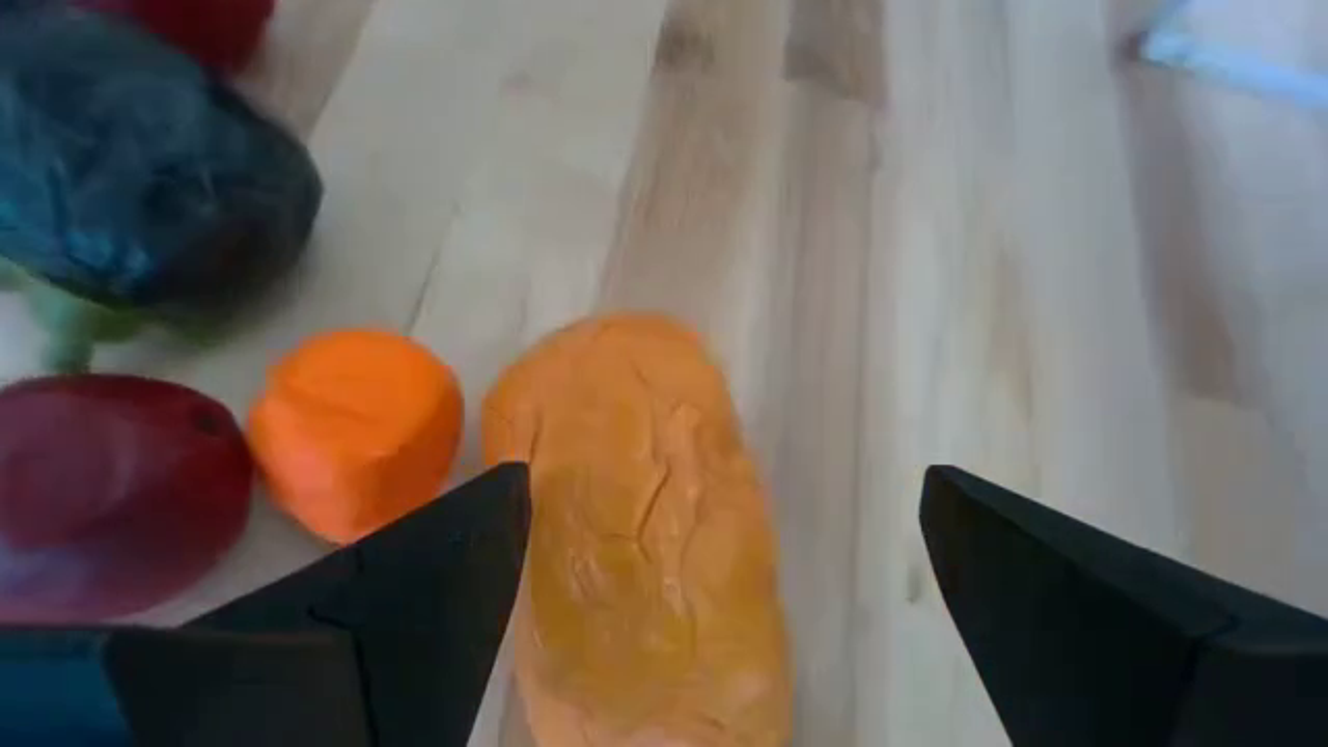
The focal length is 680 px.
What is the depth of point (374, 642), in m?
0.062
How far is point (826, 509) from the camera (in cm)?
17.2
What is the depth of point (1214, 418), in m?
0.205
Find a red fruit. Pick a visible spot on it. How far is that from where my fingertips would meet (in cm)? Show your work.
Where the fingertips would meet: pixel (731, 492), depth ≈ 10.9 cm
Red fruit: pixel (127, 467), depth ≈ 11.0 cm
Forward = object depth − fingertip depth = 11.0 − 10.9 = 0.1 cm
Right of the fingertips ≈ -9.9 cm
Down from the fingertips ≈ -0.4 cm
Distance = √(forward² + right² + down²) = √(0.1² + (-9.9)² + (-0.4)²) = 9.9 cm
